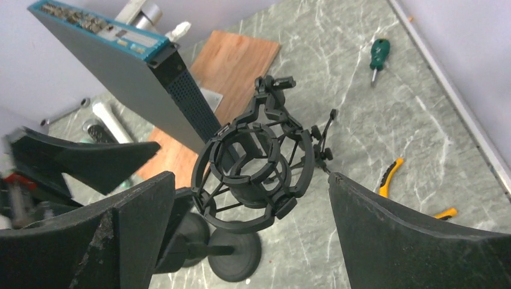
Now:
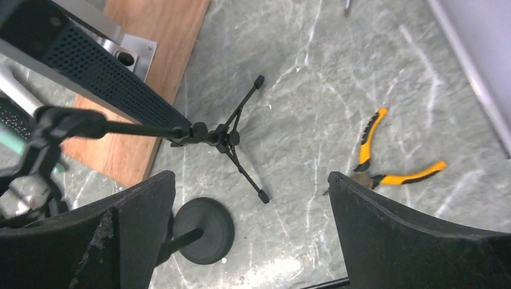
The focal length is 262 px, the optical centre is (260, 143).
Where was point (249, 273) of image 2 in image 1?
out of view
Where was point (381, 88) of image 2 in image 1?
[399, 143]
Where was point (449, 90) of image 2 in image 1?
[458, 149]
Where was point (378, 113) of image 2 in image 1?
[395, 162]
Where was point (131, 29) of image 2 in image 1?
[206, 85]
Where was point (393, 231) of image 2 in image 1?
on the gripper
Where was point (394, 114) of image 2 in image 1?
[410, 165]
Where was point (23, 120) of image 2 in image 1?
[111, 142]
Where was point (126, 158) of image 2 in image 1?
[182, 180]
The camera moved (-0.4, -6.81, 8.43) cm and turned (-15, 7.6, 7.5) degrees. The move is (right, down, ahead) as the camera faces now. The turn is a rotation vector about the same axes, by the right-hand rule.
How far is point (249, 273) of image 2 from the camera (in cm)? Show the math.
Same point in image 1: out of view, so can't triangulate
Estimated depth ≈ 41.8 cm
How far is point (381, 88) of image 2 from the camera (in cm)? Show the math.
Same point in image 1: (399, 143)
Lens distortion: small
With the camera's turn undone = (399, 143) rotated by (15, -7.6, -7.5) degrees = (356, 59)
Shift in y = 59 - 88 = -29 px
Pixels from centre = 59 - 143 = -84 px
Depth = (focal length * move down - pixels from centre * move ahead) / shift = (262 * (-6.81) - (-84) * 8.43) / (-29) = (-1784.22 - (-708.12)) / (-29) = -1076.1 / (-29) = 37.1 cm
